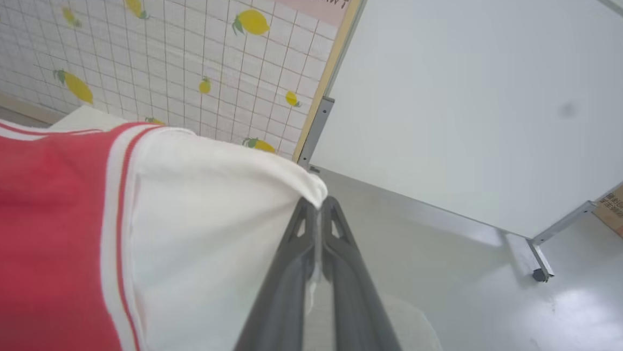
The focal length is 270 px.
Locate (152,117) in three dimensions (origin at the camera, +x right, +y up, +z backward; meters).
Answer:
(-0.484, 0.177, -0.804)

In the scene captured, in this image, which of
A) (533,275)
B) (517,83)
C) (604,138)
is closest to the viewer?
(517,83)

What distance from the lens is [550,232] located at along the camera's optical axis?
114.4cm

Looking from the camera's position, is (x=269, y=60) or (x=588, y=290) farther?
(x=588, y=290)

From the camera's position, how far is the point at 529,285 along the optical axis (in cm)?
110.4

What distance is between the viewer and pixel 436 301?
0.921m

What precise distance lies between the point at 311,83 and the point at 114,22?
504 millimetres

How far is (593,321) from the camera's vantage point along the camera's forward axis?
107.7cm

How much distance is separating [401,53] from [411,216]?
2.290 ft

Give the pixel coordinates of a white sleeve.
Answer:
(206,211)

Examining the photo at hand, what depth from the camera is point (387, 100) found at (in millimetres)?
867

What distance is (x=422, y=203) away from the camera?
1.156 metres

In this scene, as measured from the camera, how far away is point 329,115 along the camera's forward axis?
929mm

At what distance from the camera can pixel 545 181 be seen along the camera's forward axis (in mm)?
997

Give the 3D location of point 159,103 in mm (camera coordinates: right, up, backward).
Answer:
(-442, 209, -769)

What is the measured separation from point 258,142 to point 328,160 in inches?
13.28

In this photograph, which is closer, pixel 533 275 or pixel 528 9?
pixel 528 9

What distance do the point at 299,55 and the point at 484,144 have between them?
71.9 centimetres
